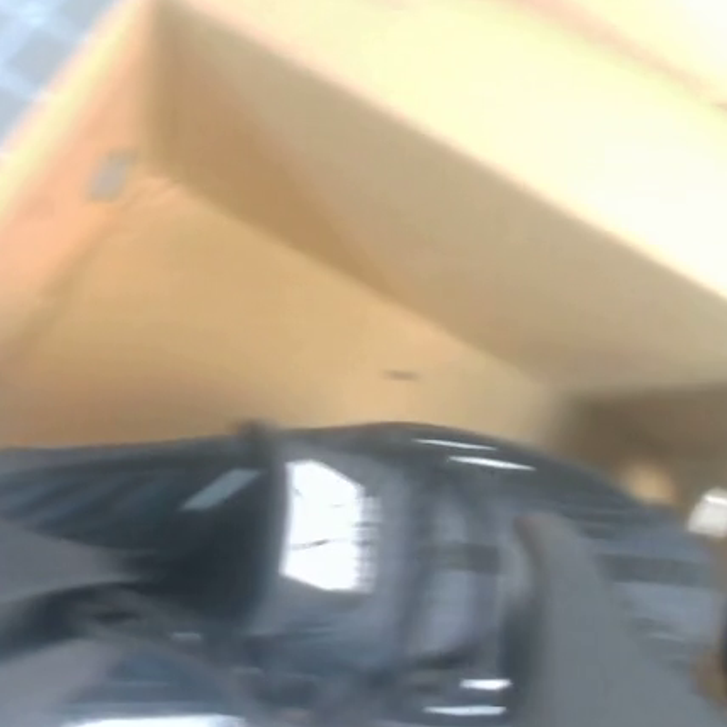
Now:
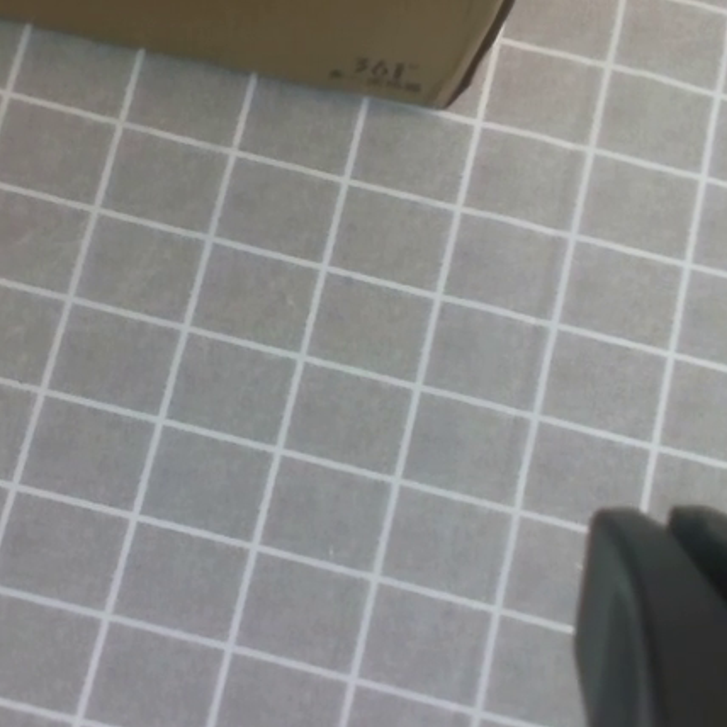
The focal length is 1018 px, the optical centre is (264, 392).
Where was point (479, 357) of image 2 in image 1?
out of view
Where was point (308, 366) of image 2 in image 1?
out of view
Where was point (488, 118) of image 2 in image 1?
out of view
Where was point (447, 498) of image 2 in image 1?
out of view
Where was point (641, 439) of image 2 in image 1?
out of view
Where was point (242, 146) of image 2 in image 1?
out of view
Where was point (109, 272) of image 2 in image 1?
out of view
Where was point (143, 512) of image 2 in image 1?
out of view
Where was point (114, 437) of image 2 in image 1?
out of view
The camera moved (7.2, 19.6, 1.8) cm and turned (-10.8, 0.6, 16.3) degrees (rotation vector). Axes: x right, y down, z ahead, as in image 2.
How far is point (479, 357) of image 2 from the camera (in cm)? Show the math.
In image 1: out of view, so can't triangulate
Depth by eye ≈ 41.3 cm
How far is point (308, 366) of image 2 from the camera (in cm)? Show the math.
In image 1: out of view, so can't triangulate
Depth by eye ≈ 40.9 cm
